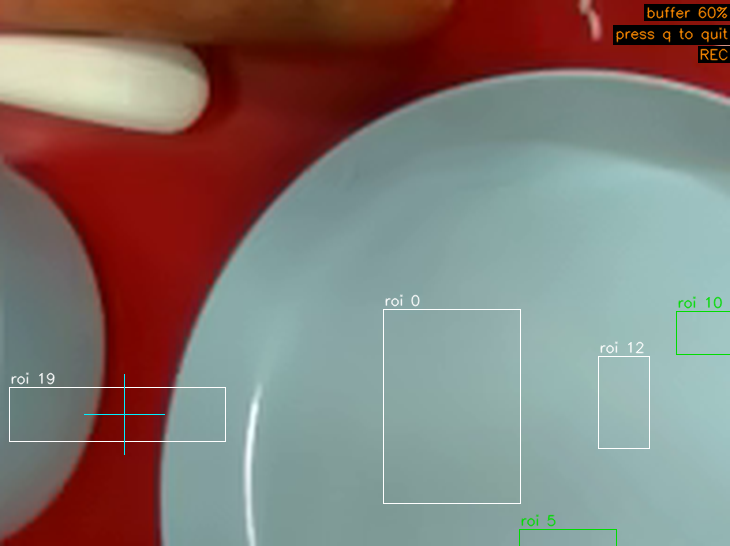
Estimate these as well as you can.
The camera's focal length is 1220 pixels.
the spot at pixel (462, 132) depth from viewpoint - 26.5 centimetres
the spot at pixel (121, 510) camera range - 31.5 centimetres
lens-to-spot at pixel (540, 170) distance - 26.6 centimetres
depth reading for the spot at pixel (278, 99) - 29.9 centimetres
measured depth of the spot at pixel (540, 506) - 26.5 centimetres
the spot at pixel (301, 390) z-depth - 28.8 centimetres
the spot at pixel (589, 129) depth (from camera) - 25.8 centimetres
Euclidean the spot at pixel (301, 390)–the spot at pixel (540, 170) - 7.6 centimetres
